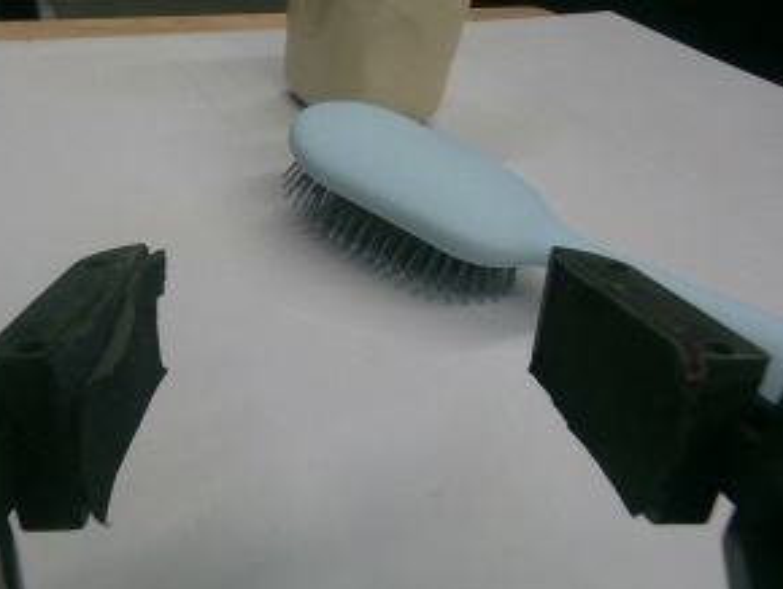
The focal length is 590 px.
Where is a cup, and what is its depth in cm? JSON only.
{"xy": [373, 55], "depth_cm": 30.4}
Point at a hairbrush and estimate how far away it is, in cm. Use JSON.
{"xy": [449, 203], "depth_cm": 22.6}
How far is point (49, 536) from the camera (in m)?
0.15
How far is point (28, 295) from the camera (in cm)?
21.3
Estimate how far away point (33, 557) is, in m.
0.15
